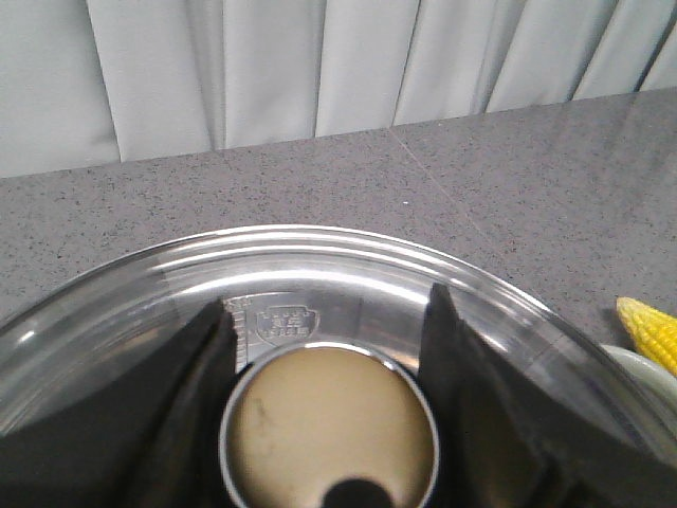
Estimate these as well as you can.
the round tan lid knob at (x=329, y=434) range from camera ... 3.7 in
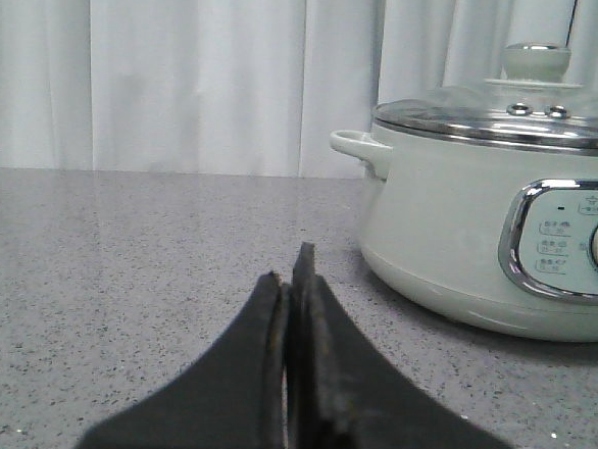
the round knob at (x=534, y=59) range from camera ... 14.3 in
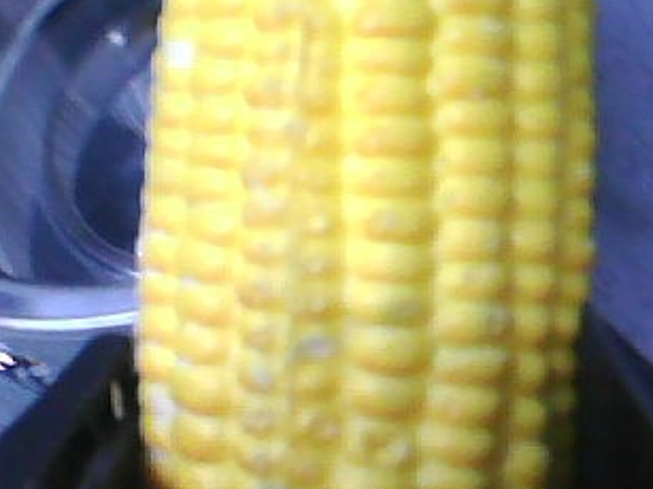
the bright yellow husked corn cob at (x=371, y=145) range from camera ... 3.6 in
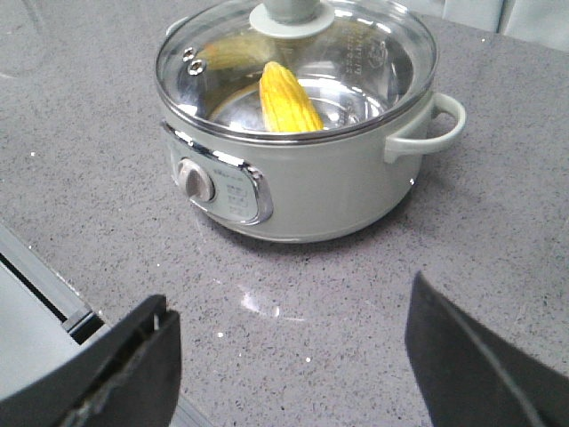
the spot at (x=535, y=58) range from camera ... 23.7 in
